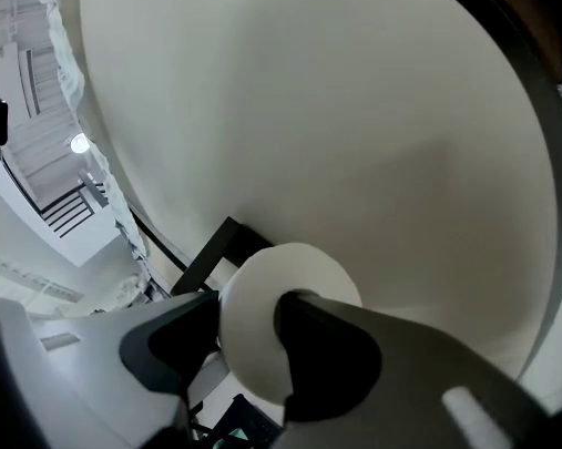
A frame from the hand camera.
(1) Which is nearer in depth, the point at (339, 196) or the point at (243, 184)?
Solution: the point at (339, 196)
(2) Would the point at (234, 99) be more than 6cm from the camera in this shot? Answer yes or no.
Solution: yes
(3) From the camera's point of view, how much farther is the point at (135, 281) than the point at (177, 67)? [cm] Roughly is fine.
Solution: 213cm
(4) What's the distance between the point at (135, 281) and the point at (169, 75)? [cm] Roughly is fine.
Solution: 340cm
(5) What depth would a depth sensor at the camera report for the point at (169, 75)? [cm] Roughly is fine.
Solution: 8cm
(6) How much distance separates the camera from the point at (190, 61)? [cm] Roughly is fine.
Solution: 7cm
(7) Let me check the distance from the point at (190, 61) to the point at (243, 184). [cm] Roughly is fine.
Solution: 10cm
